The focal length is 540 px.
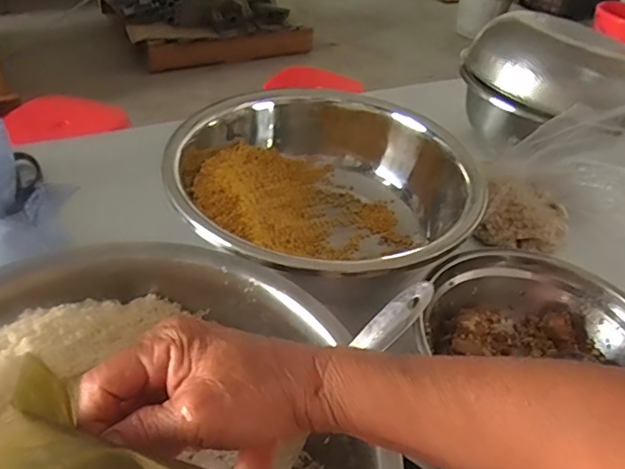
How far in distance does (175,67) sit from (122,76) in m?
0.209

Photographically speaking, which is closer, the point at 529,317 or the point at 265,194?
the point at 529,317

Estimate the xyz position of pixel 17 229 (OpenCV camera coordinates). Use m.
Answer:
(-0.311, -0.006, 0.567)

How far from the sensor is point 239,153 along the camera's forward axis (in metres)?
0.681

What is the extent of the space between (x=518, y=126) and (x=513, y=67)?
85 millimetres

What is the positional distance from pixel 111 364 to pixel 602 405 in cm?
22.0

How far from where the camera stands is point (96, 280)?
47.8cm

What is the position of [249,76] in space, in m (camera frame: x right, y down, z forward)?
(-0.261, -0.649, 2.205)

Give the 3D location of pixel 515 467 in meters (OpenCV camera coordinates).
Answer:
(0.092, 0.105, 0.242)

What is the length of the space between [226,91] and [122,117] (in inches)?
37.40

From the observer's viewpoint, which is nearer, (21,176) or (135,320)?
(135,320)

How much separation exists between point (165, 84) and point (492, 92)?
1.638 meters

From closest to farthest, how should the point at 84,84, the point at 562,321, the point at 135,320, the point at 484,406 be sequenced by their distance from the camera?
the point at 484,406 → the point at 135,320 → the point at 562,321 → the point at 84,84

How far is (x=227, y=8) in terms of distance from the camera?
216.4 cm

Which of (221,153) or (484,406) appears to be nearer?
(484,406)

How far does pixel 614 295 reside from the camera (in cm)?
53.9

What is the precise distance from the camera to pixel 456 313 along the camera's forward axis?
1.811ft

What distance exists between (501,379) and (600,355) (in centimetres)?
37.2

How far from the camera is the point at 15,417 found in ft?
0.782

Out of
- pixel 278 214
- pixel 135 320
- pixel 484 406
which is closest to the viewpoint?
pixel 484 406

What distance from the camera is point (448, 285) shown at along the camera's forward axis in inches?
21.62

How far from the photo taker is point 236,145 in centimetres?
69.0

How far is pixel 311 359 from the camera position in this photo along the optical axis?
0.855 feet
